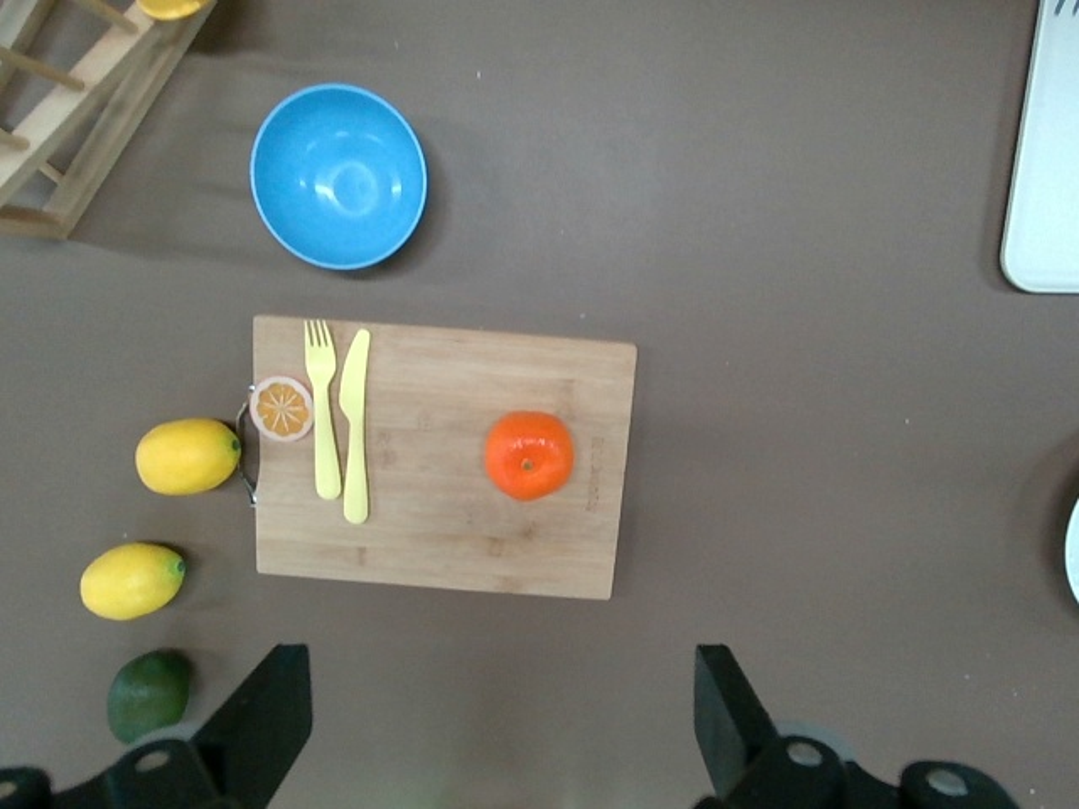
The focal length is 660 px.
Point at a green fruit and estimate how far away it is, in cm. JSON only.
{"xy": [152, 686], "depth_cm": 58.1}
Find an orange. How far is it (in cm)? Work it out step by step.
Pixel: (530, 445)
Edge pixels: (486, 455), (574, 455)
Span in the image = 574 - 486 = 88 px
Real span ≈ 7.1 cm
Distance from the camera = focal length * real span / span in the image = 660 * 7.1 / 88 = 53.2 cm
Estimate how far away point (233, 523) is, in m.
0.603
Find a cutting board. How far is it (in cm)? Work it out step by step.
Pixel: (440, 530)
Edge pixels: (260, 443), (624, 473)
Span in the image = sqrt((624 - 260)^2 + (473 - 443)^2) = 365 px
Real span ≈ 32.4 cm
Distance from the camera = focal length * real span / span in the image = 660 * 32.4 / 365 = 58.6 cm
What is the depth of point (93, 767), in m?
0.652
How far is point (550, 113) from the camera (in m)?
0.536
